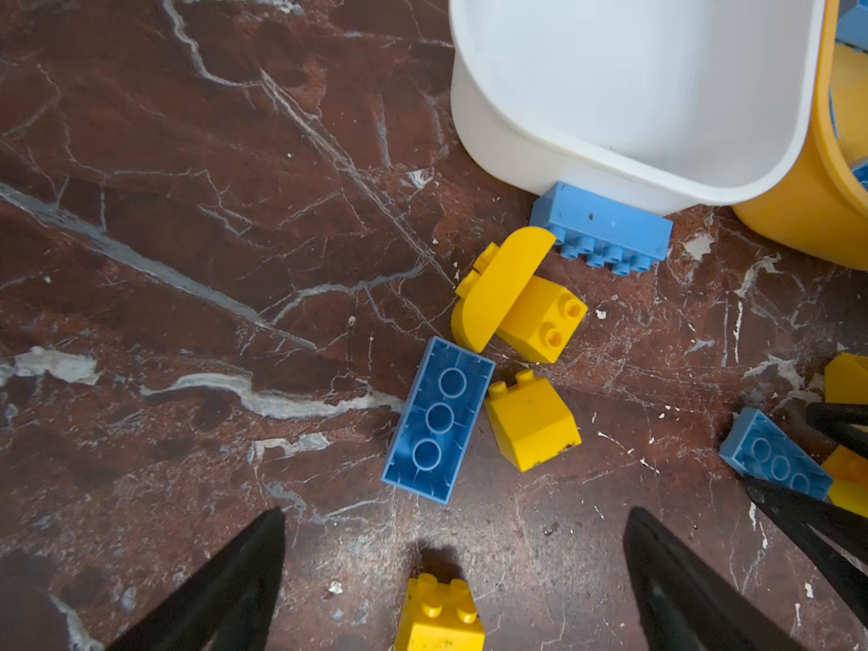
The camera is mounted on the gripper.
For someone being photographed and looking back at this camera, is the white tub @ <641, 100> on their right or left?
Left.

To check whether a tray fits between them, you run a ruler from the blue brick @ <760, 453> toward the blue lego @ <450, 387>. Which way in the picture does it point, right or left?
Left.

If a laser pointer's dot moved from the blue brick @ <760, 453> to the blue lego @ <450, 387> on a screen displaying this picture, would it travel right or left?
Left.

